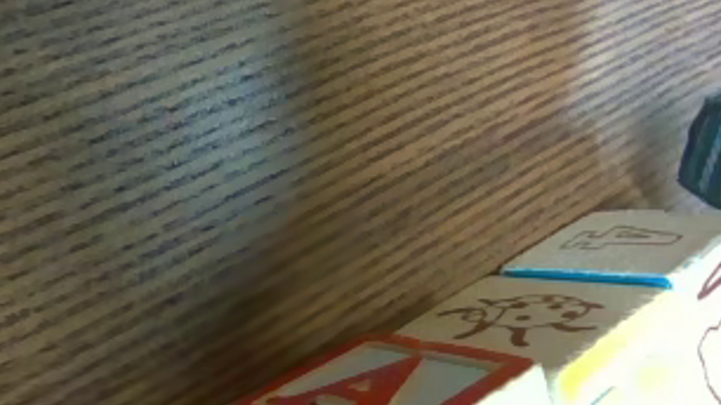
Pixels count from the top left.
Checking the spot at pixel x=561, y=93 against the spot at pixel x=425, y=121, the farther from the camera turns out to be the spot at pixel x=561, y=93.
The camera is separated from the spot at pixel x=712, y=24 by 192 mm.
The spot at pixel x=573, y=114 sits 155 mm from the camera.
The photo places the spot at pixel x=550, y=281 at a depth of 126 mm.
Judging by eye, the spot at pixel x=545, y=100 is 149 mm from the camera.
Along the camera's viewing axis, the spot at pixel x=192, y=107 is 97 mm out.
